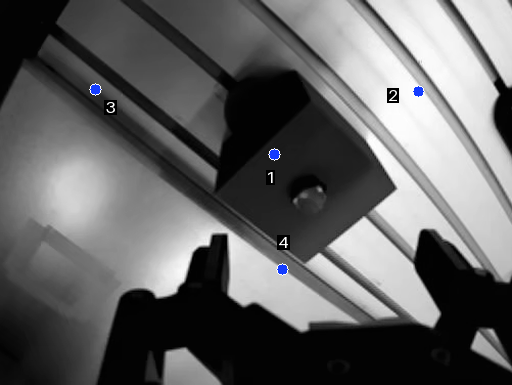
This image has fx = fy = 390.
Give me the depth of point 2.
258 millimetres
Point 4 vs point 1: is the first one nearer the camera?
no
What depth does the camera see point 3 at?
255 millimetres
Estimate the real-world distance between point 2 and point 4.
179 millimetres
